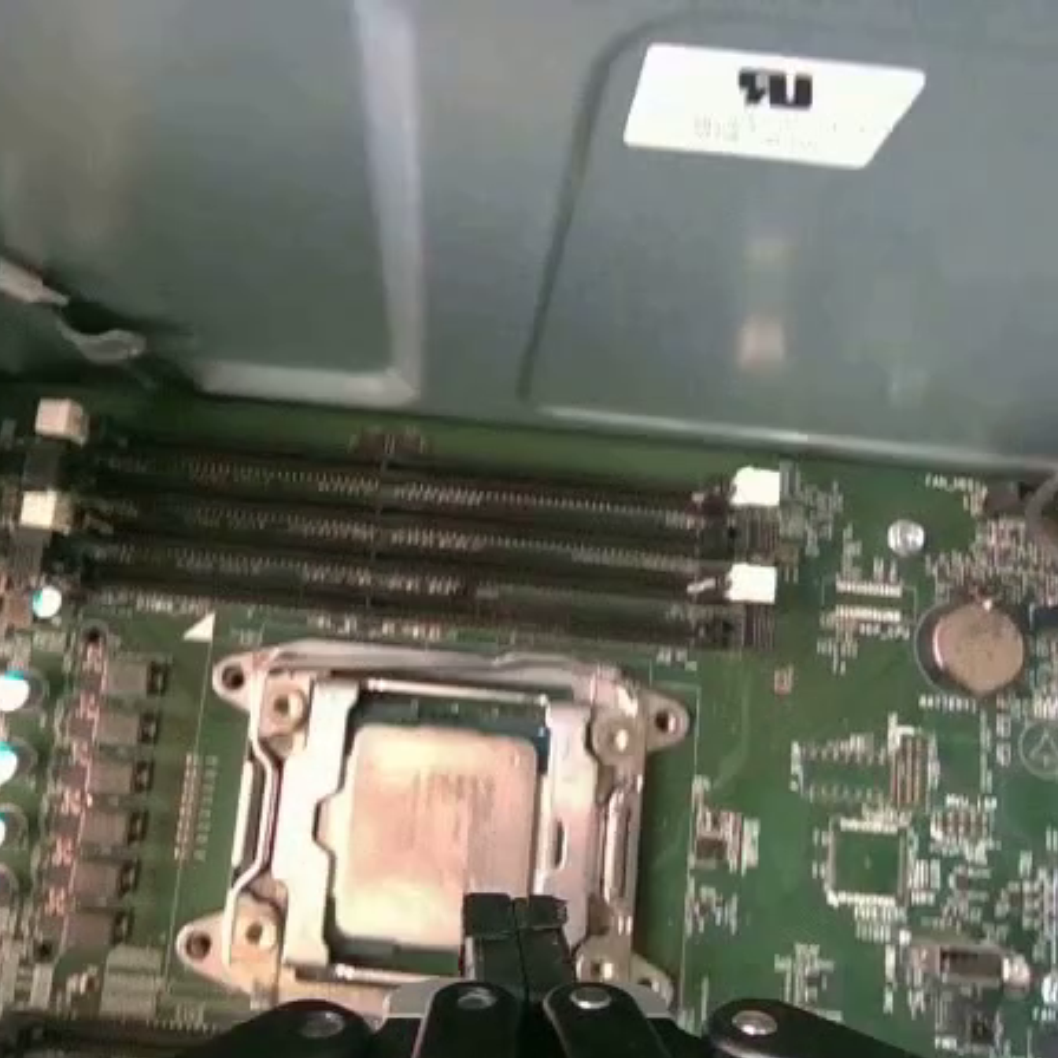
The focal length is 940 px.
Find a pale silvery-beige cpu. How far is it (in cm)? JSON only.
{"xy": [428, 830], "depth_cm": 19.0}
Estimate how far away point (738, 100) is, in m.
0.105
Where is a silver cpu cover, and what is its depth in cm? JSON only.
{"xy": [582, 806], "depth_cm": 19.3}
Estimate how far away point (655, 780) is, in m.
0.201
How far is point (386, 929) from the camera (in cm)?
18.7
